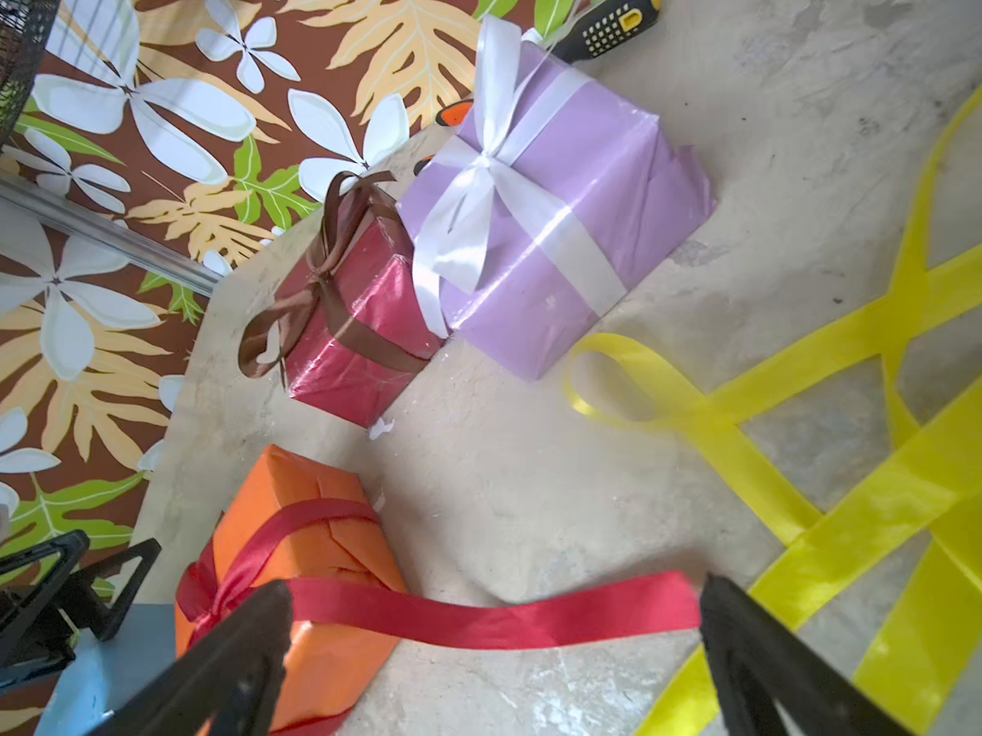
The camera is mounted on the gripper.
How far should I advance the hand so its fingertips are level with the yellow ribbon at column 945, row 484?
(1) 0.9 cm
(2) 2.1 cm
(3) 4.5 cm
(3)
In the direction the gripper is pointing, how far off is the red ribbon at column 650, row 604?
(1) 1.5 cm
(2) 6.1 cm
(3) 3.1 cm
(2)
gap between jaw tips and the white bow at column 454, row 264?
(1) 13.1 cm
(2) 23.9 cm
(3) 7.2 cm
(1)
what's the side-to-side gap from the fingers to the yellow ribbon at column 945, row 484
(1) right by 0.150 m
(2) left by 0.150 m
(1)
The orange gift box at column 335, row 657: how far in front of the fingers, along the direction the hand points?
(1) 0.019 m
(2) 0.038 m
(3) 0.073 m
(3)
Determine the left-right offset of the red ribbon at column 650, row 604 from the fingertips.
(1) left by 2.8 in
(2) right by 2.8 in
(2)
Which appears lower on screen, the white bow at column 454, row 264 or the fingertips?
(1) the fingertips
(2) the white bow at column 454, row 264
(1)
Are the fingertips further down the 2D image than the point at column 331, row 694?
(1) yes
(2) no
(2)
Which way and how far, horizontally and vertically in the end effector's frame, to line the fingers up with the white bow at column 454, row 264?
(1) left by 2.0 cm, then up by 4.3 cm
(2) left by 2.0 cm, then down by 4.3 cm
(1)
